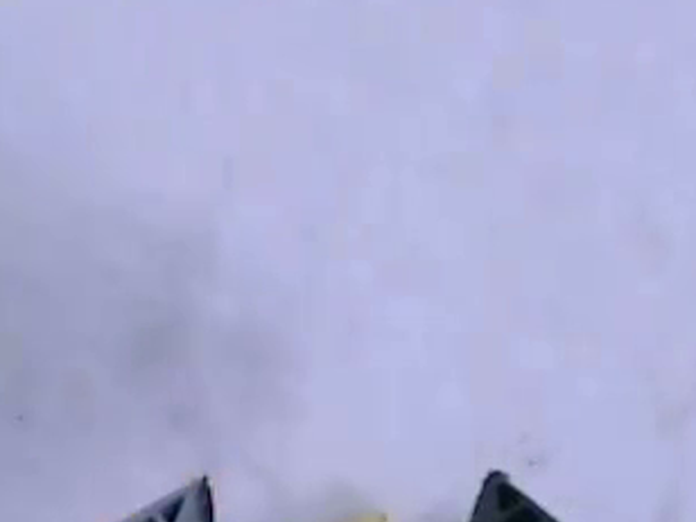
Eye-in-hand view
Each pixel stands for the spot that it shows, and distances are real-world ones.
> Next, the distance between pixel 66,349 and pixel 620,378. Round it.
0.09 metres
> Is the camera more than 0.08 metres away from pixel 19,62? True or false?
True
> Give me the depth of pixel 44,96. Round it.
0.16 metres
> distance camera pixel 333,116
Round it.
0.16 metres
